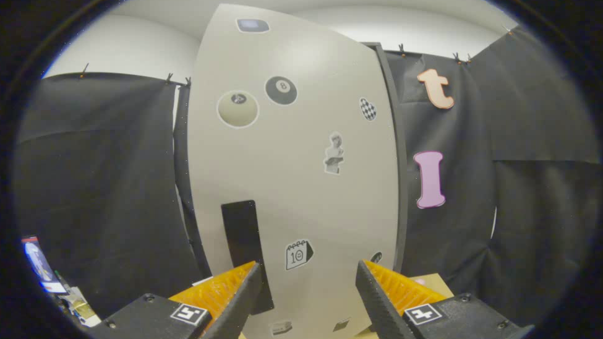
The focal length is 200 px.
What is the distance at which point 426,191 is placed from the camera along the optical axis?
2.822ft

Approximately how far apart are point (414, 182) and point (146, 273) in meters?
1.503

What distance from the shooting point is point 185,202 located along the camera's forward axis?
1025mm

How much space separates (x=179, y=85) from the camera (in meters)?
1.077

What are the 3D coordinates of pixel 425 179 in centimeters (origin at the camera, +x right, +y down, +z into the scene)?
(60.9, 4.0, 86.3)

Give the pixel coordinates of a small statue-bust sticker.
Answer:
(334, 153)

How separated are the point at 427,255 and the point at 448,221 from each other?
24.4 cm

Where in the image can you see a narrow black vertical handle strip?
[244, 240]

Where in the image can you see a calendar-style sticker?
[299, 254]

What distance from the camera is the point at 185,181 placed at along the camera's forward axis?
1.027 metres

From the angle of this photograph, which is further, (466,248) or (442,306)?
(466,248)

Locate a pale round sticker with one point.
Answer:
(237, 109)

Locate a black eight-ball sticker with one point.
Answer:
(280, 91)

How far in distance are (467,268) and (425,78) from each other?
127.4 centimetres

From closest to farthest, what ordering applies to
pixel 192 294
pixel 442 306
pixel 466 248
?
pixel 442 306
pixel 192 294
pixel 466 248

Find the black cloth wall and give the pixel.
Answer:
[107,178]

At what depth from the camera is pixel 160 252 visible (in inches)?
32.24

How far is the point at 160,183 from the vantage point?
927mm

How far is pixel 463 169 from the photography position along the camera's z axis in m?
0.801

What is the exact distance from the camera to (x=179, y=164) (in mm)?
1043

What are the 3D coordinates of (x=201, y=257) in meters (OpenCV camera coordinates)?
(-0.610, 0.590, 1.007)

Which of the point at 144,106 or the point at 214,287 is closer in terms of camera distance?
the point at 214,287

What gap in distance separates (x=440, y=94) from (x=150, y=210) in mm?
1701
